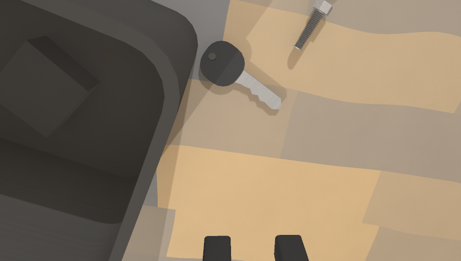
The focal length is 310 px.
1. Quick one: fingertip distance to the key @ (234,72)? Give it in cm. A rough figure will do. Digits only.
8
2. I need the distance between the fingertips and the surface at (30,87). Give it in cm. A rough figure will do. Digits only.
12
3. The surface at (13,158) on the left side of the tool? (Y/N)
Y
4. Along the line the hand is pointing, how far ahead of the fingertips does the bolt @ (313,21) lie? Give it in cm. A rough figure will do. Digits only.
6
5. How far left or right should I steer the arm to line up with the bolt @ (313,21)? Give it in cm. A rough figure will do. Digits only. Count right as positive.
3
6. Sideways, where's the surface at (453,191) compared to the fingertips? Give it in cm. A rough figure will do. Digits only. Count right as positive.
13
